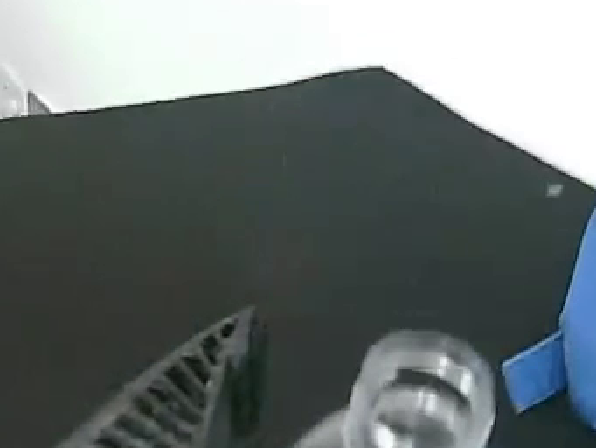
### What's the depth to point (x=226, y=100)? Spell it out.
forty-seven centimetres

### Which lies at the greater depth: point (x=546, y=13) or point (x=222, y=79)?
point (x=222, y=79)

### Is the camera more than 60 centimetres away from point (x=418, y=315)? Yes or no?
no

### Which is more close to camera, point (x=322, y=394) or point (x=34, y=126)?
point (x=322, y=394)

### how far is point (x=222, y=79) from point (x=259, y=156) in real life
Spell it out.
forty-two centimetres

